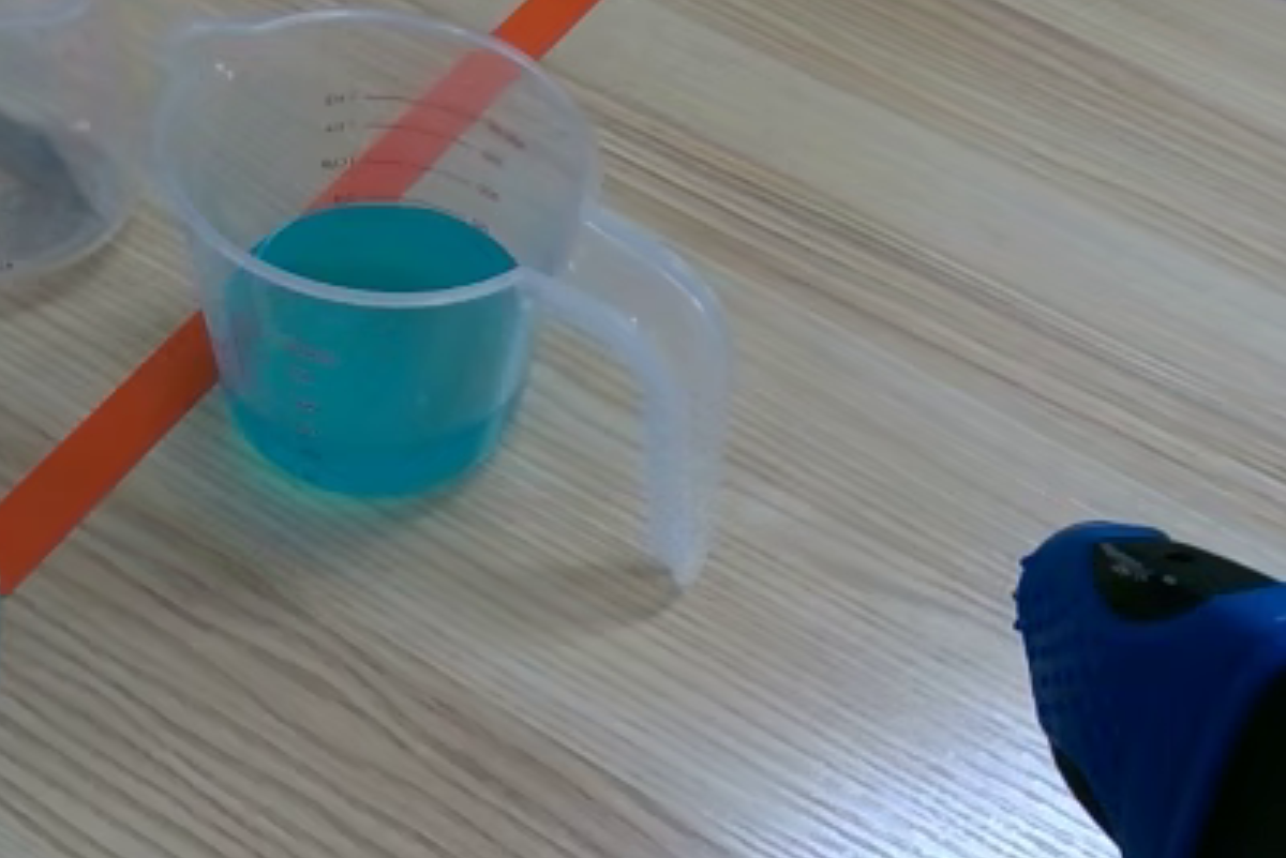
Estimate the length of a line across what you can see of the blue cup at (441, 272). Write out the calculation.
True size: about 11.9 cm
Endpoints: (172, 204), (724, 344)
Size in the image = sqrt((724 - 172)^2 + (344 - 204)^2) = 569 px
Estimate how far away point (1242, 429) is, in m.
0.371
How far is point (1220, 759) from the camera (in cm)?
8.8
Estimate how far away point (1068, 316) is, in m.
0.386
